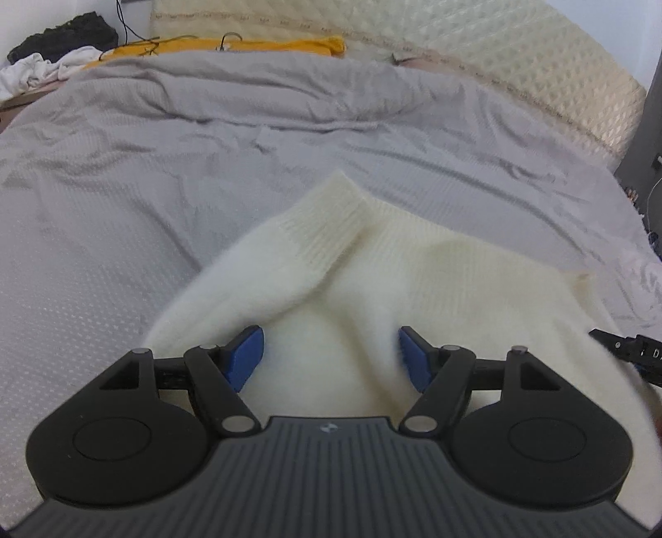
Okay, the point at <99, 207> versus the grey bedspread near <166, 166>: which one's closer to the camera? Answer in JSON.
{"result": "point at <99, 207>"}

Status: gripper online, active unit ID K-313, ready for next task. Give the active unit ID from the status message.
K-313

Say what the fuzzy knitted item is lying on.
The fuzzy knitted item is lying on the bed.

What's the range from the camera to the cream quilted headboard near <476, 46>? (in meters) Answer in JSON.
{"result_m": 0.654}

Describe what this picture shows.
A black gripper with blue pads on its fingers is over a fuzzy cream-coloured knitted item on a bed with a grey cover and a quilted headboard.

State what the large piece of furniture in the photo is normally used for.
sleeping or resting

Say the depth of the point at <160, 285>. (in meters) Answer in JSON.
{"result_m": 0.193}

